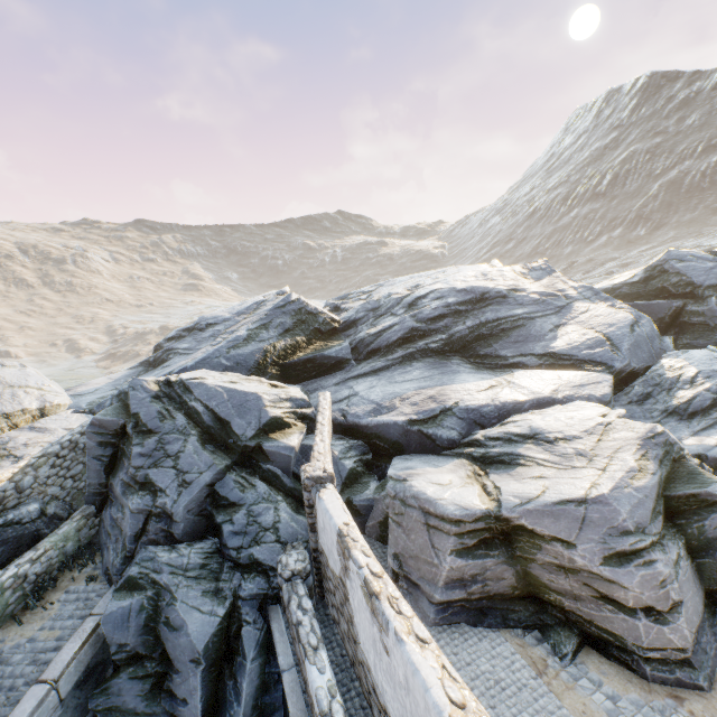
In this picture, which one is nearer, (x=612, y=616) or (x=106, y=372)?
(x=612, y=616)

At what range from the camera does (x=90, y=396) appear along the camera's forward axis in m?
17.4

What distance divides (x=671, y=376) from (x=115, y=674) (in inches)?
752

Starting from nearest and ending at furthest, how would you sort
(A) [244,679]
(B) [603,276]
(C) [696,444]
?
(A) [244,679]
(C) [696,444]
(B) [603,276]

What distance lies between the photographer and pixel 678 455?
8.45 meters

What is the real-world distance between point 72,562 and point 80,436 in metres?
3.95

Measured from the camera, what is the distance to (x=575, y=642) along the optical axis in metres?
7.00

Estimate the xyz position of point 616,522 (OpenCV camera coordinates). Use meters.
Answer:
(4.77, 3.03, 6.62)

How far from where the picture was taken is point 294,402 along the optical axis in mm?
12008

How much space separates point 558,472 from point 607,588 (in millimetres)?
2282

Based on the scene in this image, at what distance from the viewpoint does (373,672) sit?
18.8 feet

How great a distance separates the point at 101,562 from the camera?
33.6 ft

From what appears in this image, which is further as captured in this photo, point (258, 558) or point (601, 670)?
point (258, 558)

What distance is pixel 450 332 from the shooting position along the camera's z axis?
53.4 feet

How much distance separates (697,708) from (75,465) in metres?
16.4

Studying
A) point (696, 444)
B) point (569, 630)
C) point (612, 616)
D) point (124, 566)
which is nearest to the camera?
point (612, 616)

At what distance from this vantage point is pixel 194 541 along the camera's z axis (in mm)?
9203

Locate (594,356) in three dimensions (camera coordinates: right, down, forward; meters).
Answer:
(8.85, -0.06, 13.45)

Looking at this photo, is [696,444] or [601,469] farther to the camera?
[696,444]

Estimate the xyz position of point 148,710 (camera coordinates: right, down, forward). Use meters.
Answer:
(-4.58, 7.69, 7.82)

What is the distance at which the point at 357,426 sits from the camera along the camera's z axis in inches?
488

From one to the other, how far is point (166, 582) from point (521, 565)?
7.83m

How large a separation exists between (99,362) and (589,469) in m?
80.0
